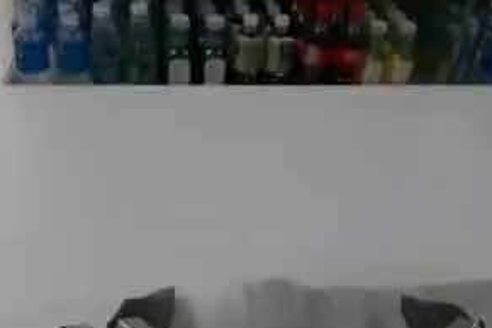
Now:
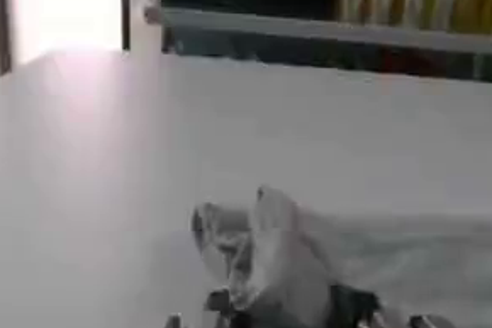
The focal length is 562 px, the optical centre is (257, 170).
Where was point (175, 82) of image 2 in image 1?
[117, 181]
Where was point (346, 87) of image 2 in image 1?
[381, 139]
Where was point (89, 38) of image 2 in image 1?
out of view
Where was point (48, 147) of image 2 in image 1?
out of view
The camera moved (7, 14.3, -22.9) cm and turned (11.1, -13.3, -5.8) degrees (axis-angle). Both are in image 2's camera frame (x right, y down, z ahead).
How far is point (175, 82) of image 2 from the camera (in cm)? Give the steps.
Same point in image 1: (117, 181)
Lens distortion: small
Without the rotation = (117, 181) rotated by (-11.1, 13.3, 5.8) degrees = (243, 282)
Shift in y = 282 − 82 = 200 px
Pixels from centre = 282 − 170 = 112 px
Depth = (focal length × move down − pixels from centre × move ahead) ÷ shift = (562 × 14.3 − 112 × (-22.9)) ÷ 200 = (8036.6 − (-2564.8)) ÷ 200 = 10601.4 ÷ 200 = 53.0 cm
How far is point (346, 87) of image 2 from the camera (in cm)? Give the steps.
Same point in image 1: (381, 139)
Lens distortion: small
Without the rotation = (381, 139) rotated by (-11.1, 13.3, 5.8) degrees = (527, 272)
Shift in y = 272 − 87 = 185 px
Pixels from centre = 272 − 170 = 102 px
Depth = (focal length × move down − pixels from centre × move ahead) ÷ shift = (562 × 14.3 − 102 × (-22.9)) ÷ 185 = (8036.6 − (-2335.8)) ÷ 185 = 10372.4 ÷ 185 = 56.1 cm
